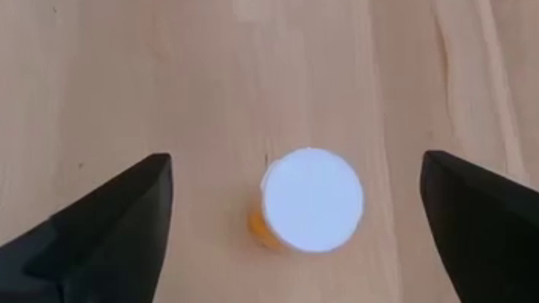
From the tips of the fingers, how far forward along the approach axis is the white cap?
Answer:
9.4 cm
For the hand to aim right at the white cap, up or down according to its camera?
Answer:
down
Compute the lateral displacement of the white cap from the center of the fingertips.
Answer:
right by 1.1 cm
